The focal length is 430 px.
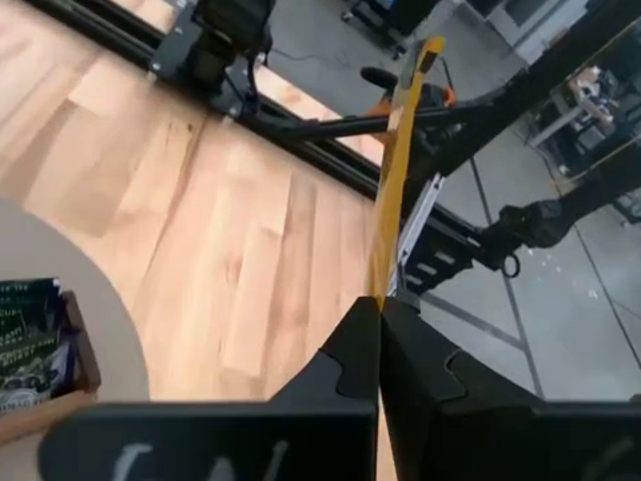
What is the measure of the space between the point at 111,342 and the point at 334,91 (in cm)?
263.9

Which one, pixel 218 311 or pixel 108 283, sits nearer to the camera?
pixel 108 283

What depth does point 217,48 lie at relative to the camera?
0.554 meters

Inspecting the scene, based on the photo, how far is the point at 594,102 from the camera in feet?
14.770

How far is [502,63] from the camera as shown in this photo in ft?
16.098

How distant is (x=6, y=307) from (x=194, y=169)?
0.288 metres

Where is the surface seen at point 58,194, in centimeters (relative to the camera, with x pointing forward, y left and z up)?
(40.8, 24.2, 4.3)

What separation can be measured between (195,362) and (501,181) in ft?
12.210

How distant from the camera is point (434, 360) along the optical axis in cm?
7.1

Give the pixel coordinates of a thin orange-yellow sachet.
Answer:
[395,159]

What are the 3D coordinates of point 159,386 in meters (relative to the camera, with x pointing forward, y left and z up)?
(0.366, 0.135, -0.123)

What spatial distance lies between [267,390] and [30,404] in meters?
0.201

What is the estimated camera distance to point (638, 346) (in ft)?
11.634

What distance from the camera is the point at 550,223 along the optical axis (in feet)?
2.448

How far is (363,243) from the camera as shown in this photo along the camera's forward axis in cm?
64.8

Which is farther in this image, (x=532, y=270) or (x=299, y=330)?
(x=532, y=270)

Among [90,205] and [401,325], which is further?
[90,205]

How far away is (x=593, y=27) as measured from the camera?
502 millimetres
